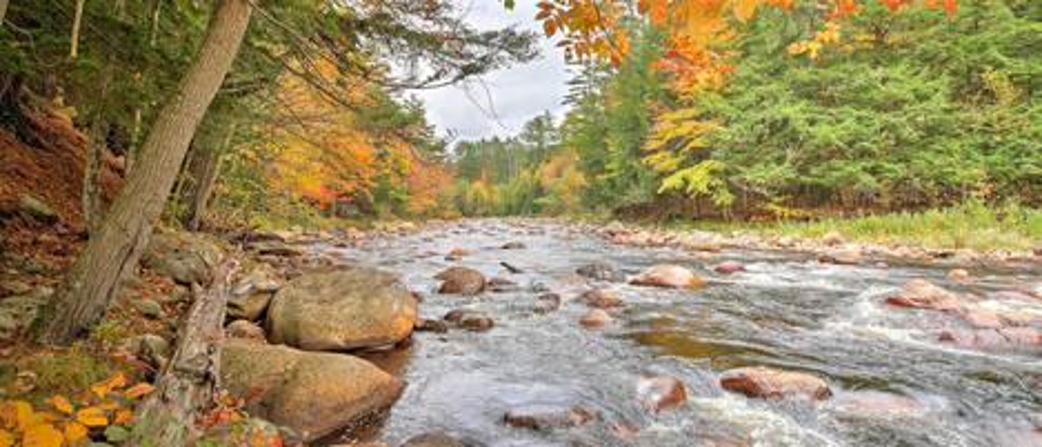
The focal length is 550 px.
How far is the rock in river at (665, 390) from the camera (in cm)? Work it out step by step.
Edge pixels: (637, 392), (687, 392)
Physical size ≈ 38.8 cm
Apparent size = 687 − 637 = 50 px
Depth = focal length × physical size / apparent size = 550 × 38.8 / 50 = 426.8 cm
